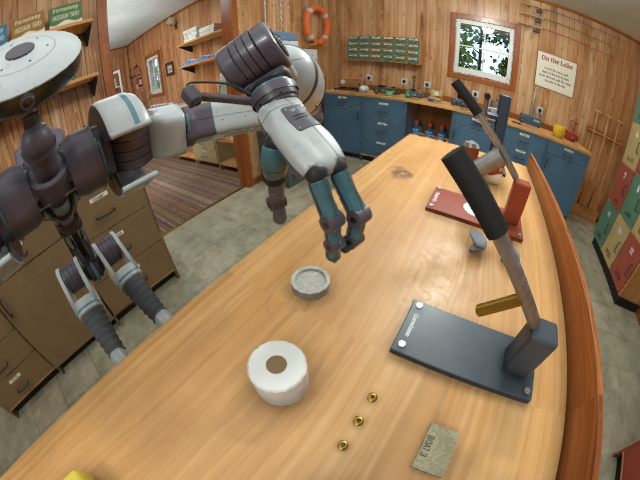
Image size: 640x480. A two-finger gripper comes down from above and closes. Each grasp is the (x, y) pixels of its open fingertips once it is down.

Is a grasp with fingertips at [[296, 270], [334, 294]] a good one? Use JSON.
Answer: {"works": true}

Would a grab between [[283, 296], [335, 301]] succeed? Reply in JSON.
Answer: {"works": false, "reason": "slips"}

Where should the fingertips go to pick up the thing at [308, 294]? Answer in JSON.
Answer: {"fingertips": [[284, 286], [336, 283]]}

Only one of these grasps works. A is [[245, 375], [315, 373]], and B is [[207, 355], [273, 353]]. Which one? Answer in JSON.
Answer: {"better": "A", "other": "finger_hits_object"}

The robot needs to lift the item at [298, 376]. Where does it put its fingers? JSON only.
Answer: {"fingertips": [[244, 386], [315, 365]]}

